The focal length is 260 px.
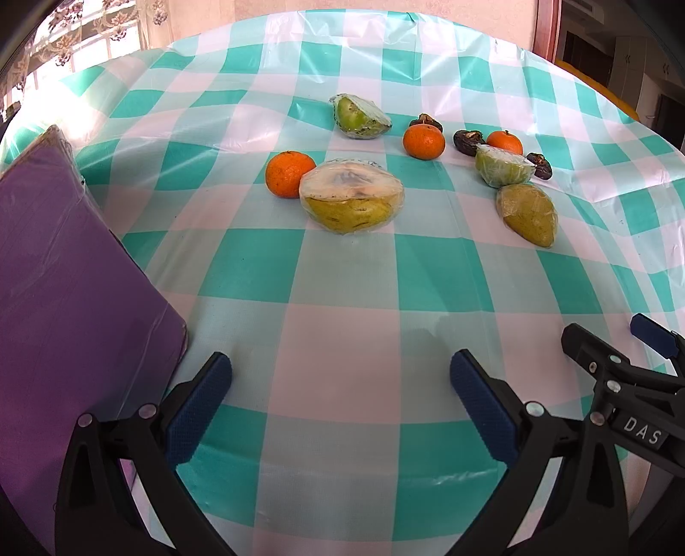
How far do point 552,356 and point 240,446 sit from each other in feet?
0.549

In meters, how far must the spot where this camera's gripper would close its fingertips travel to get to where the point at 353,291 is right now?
0.031

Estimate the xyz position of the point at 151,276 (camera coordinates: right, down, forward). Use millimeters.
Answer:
(-130, -3, 146)

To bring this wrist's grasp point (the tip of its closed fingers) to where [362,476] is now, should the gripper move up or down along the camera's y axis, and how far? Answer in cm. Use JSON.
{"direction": "down", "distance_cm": 4.4}

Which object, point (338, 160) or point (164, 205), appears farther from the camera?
point (164, 205)

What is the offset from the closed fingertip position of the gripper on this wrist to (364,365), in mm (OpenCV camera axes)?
(10, 4, -15)

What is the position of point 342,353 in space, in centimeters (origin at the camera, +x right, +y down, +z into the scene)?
(0.0, 3.3, 11.9)

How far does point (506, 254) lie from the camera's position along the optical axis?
156 mm

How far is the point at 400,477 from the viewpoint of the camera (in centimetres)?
8.4

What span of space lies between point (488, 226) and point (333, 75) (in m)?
0.286

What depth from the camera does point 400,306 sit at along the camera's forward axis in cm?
13.3

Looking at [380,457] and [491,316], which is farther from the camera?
[491,316]

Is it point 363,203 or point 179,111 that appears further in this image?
point 179,111

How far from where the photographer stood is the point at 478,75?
24.9cm

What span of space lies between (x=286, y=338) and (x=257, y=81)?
33.2 cm

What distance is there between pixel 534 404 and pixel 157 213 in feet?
0.914

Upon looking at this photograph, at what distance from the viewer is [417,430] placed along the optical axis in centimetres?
9.7

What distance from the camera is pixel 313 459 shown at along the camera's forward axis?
0.090 m

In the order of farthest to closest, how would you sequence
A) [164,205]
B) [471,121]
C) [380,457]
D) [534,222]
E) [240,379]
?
[471,121] → [164,205] → [534,222] → [240,379] → [380,457]

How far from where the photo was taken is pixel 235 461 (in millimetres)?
87

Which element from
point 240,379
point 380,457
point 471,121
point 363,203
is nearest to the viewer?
point 380,457

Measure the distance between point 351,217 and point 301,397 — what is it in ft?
0.302

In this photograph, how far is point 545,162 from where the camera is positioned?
0.732 ft

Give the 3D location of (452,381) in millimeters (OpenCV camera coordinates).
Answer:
(50, 46, 106)

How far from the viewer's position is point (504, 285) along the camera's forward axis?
0.141 metres

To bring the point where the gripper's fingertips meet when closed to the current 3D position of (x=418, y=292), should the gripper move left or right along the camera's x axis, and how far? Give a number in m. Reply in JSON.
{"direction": "right", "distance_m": 0.042}

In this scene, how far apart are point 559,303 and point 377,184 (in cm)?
14.4
